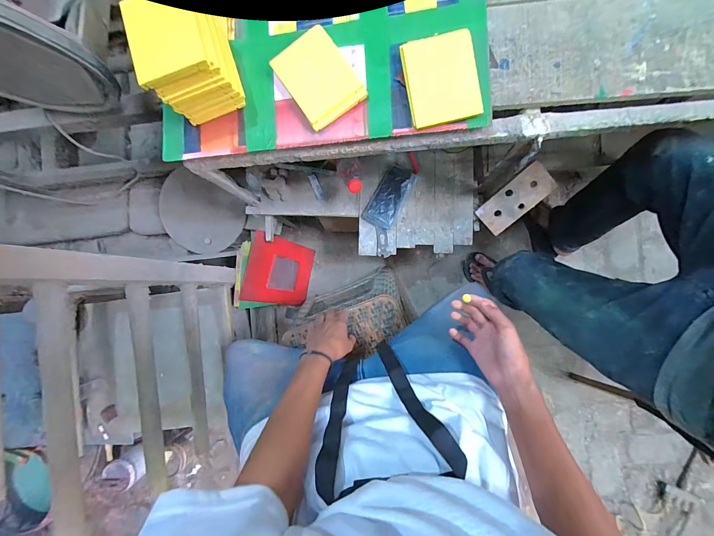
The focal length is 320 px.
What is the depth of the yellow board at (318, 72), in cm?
56.1
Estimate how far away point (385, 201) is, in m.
0.85
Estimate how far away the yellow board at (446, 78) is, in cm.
52.4
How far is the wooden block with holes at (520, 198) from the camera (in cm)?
82.5
